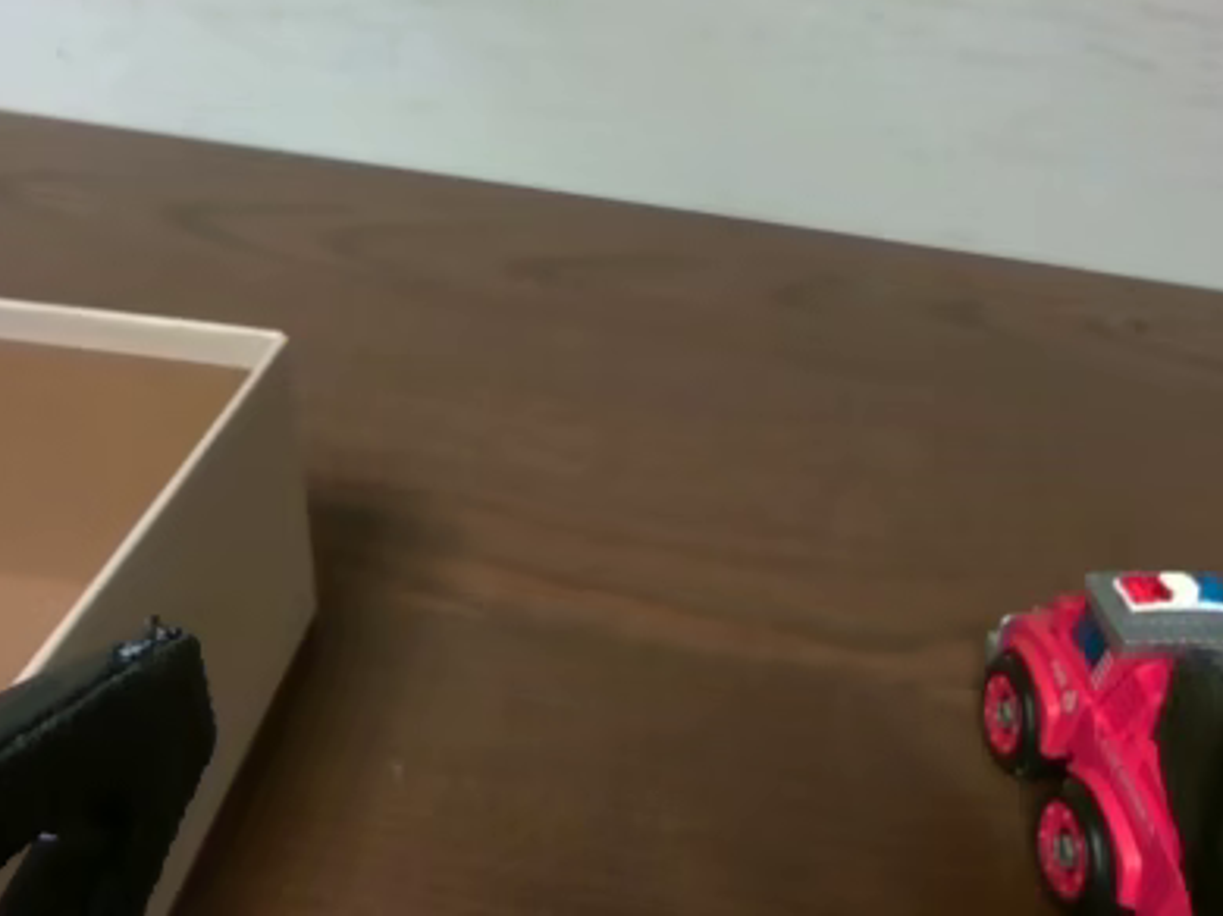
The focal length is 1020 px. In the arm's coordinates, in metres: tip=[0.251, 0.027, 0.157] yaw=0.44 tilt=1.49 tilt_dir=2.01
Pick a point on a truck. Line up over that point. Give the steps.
Truck: at (1099, 726)
Going straight down, the gripper lands: below the image
Gap right in the image: about 0.111 m
Gap up in the image: about 0.110 m
Image right, in the arm's axes = (cos(yaw), sin(yaw)) = (cos(0.44), sin(0.44)) = (0.905, 0.426)
Image up, in the arm's axes = (-sin(yaw), cos(yaw)) = (-0.426, 0.905)
Move = gap right * image right + gap up * image up = 0.111 * (0.905, 0.426) + 0.110 * (-0.426, 0.905) = (0.054, 0.147) m
New position = tip + move = (0.251, 0.027) + (0.054, 0.147) = (0.305, 0.174) m
Distance to move = sqrt(0.054^2 + 0.147^2) = 0.157 m
Lined up already (within 0.02 m)? 0.157 >= 0.02, so no
